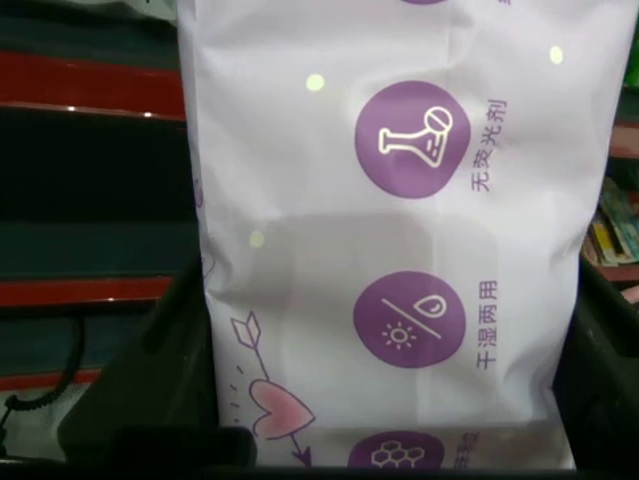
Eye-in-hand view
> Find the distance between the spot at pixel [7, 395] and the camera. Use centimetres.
90.6 centimetres
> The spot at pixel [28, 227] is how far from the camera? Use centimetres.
69.4 centimetres
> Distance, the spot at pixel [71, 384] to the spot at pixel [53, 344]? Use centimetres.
10.0 centimetres
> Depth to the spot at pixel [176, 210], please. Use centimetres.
75.9 centimetres
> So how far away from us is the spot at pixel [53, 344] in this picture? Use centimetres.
94.6 centimetres
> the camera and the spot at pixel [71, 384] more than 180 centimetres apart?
nope
